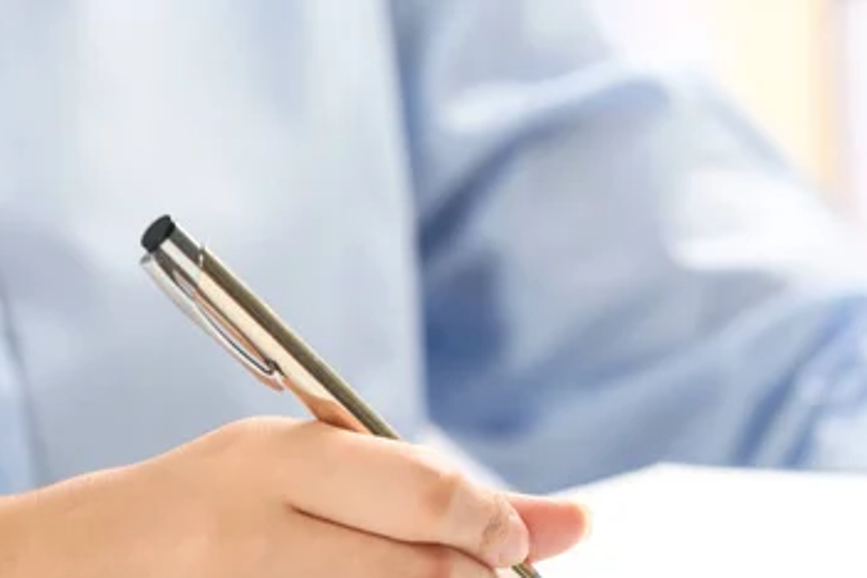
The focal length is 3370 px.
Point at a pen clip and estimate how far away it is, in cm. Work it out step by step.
Pixel: (213, 324)
Edge pixels: (144, 258), (282, 389)
Size in pixels = sqrt((282 - 144)**2 + (389 - 258)**2) = 190 px
Physical size ~ 4.1 cm
Distance from the camera = focal length * physical size / size in pixels = 3370 * 4.1 / 190 = 72.7 cm
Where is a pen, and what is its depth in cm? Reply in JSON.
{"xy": [300, 374], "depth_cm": 72.1}
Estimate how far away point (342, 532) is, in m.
0.712
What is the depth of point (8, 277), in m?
1.069
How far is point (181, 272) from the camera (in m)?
0.708
